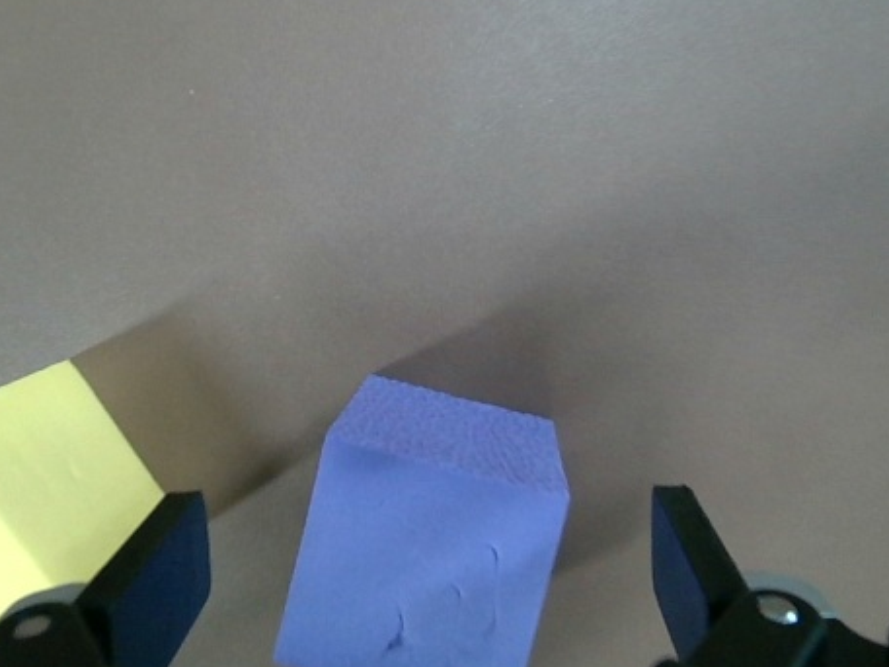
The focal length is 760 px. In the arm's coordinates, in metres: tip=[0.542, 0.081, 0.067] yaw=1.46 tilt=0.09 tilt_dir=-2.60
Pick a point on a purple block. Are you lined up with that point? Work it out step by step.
Purple block: at (439, 498)
Spot straight below the gripper: (437, 475)
Gap right in the image ≈ 0.001 m
Gap up in the image ≈ -0.005 m
Image right, in the arm's axes = (cos(yaw), sin(yaw)) = (cos(1.46), sin(1.46)) = (0.111, 0.994)
Image up, in the arm's axes = (-sin(yaw), cos(yaw)) = (-0.994, 0.111)
Move = gap right × image right + gap up × image up = 0.001 × (0.111, 0.994) + (-0.005) × (-0.994, 0.111) = (0.005, 0.000) m
Target = tip + move = (0.542, 0.081) + (0.005, 0.000) = (0.547, 0.081) m
Length of the move = √(0.005² + 0.000²) = 0.005 m
Lined up (within 0.02 m)? 0.005 < 0.02, so yes
